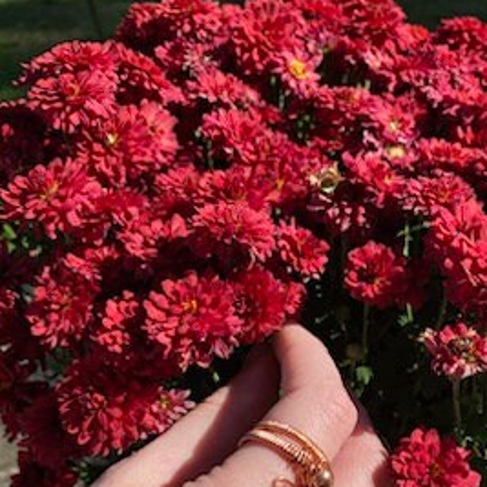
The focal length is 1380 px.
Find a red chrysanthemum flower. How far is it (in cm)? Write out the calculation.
Pixel: (113, 405)
Opposite edges: (57, 400), (183, 413)
Span in pixels = sqrt((183 - 57)^2 + (413 - 400)^2) = 127 px
True span: about 4.1 cm
Depth = focal length * true span / span in pixels = 1380 * 4.1 / 127 = 44.6 cm
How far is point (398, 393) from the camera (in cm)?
49.9
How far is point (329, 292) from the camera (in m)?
0.502
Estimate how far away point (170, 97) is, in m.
0.512
